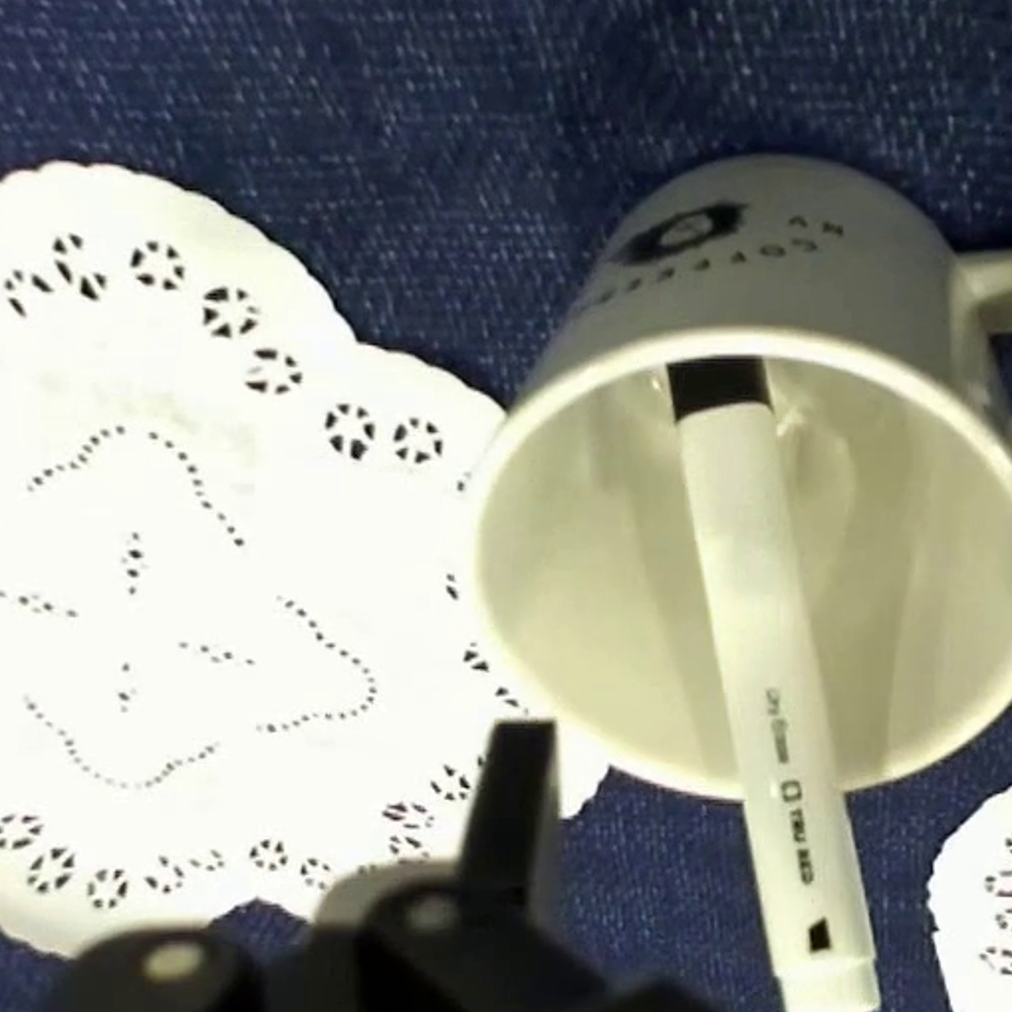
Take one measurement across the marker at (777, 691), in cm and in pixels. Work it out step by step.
Real size ≈ 1.7 cm
Edge pixels: (725, 701), (823, 683)
Apparent size = √((823 - 725)² + (701 - 683)²) = 100 px
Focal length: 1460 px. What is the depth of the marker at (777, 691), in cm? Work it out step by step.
Depth = focal length × real size / apparent size = 1460 × 1.7 / 100 = 24.8 cm
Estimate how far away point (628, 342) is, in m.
0.21
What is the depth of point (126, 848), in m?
0.42
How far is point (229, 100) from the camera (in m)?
0.28
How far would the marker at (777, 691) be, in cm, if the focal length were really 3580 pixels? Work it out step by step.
Depth = focal length × real size / apparent size = 3580 × 1.7 / 100 = 60.9 cm
